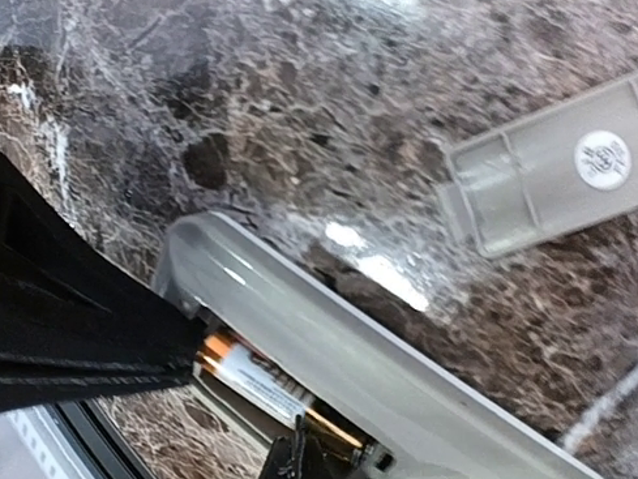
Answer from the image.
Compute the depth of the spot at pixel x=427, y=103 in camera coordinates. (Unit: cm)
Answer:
9.0 centimeters, roughly.
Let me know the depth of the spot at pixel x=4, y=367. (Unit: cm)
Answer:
Roughly 7.1 centimeters.
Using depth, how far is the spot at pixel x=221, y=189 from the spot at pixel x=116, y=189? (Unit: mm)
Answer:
They're about 47 millimeters apart.
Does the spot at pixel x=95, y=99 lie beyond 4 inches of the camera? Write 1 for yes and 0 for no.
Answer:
1
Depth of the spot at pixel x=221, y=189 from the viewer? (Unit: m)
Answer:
I'd estimate 0.119 meters.
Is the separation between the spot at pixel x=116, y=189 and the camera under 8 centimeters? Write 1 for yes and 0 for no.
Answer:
0
